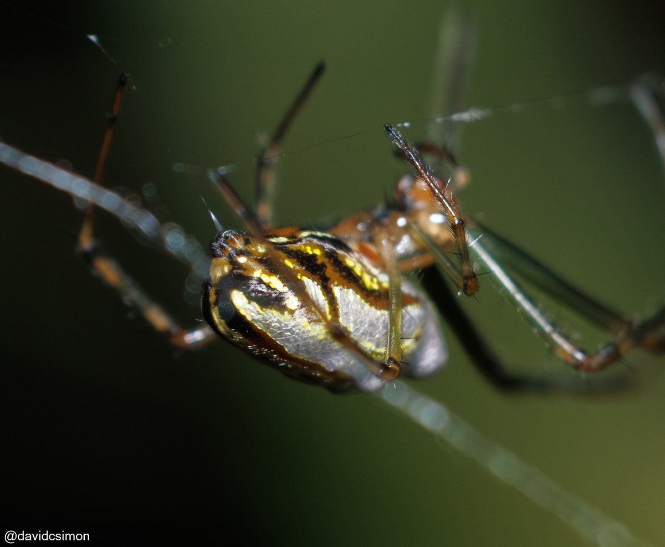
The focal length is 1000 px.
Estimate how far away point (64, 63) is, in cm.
2.8
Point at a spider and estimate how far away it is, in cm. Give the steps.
Position in the image: (363, 282)
Endpoints: (9, 162), (661, 320)
Size in the image = sqrt((661 - 9)**2 + (320 - 162)**2) = 671 px
True size ~ 1.4 cm
Depth = focal length * true size / size in the image = 1000 * 1.4 / 671 = 2.1 cm
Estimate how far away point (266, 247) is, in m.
0.019
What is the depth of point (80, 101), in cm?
2.8
